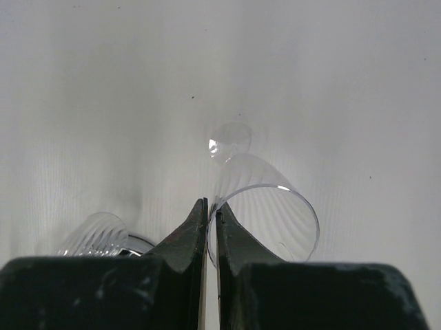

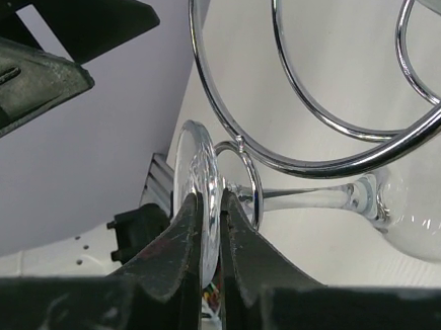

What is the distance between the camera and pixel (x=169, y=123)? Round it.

The distance between the lens and pixel (x=169, y=123) is 0.82 m.

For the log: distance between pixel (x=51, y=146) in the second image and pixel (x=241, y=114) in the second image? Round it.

The 3D distance between pixel (x=51, y=146) in the second image and pixel (x=241, y=114) in the second image comes to 0.38 m.

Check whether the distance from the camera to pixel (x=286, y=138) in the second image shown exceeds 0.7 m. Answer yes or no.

no

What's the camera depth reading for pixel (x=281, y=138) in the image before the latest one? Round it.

Relative to the camera, pixel (x=281, y=138) in the image before the latest one sits at a depth of 0.34 m.

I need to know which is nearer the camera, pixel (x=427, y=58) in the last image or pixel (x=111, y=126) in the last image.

Comparing pixel (x=427, y=58) in the last image and pixel (x=111, y=126) in the last image, the smaller distance from the camera belongs to pixel (x=427, y=58) in the last image.

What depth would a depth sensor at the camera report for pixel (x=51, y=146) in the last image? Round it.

The distance between the lens and pixel (x=51, y=146) in the last image is 0.73 m.

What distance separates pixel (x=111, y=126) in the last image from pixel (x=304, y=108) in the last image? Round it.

From pixel (x=111, y=126) in the last image to pixel (x=304, y=108) in the last image it is 0.43 m.

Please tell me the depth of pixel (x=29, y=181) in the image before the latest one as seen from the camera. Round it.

Relative to the camera, pixel (x=29, y=181) in the image before the latest one sits at a depth of 0.34 m.

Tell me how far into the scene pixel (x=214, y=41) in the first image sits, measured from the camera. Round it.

Pixel (x=214, y=41) in the first image lies at roughly 0.32 m from the camera.

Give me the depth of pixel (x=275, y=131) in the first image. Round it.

Pixel (x=275, y=131) in the first image sits 0.34 m from the camera.

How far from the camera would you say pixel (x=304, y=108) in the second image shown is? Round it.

As far as I can tell, pixel (x=304, y=108) in the second image shown is 0.47 m from the camera.

